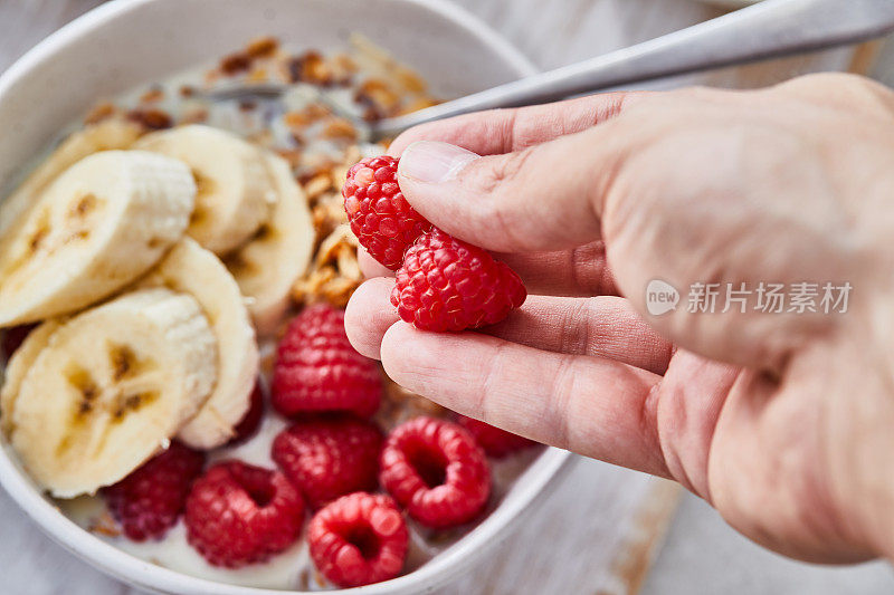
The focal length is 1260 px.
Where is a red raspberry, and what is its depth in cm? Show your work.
Position in the image: (454, 285)
Edges: (397, 278), (526, 295)
Apparent size = √((526 - 397)² + (295 - 278)²) = 130 px
True size ≈ 2.2 cm
Distance from the camera = focal length × true size / apparent size = 1260 × 2.2 / 130 = 21.3 cm
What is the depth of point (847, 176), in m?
0.182
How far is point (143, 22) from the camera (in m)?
0.298
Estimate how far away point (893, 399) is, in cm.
17.6
